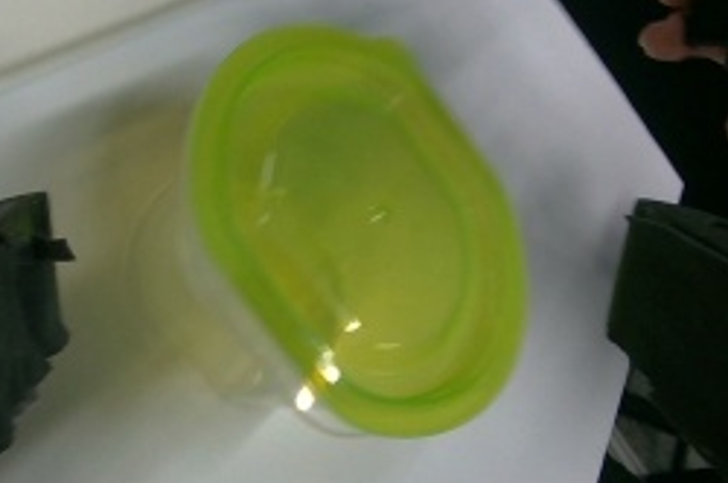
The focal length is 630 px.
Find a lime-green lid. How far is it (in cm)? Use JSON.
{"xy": [359, 228], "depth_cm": 15.4}
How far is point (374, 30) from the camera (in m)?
0.298
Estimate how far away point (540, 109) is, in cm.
36.9
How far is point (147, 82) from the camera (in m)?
0.207
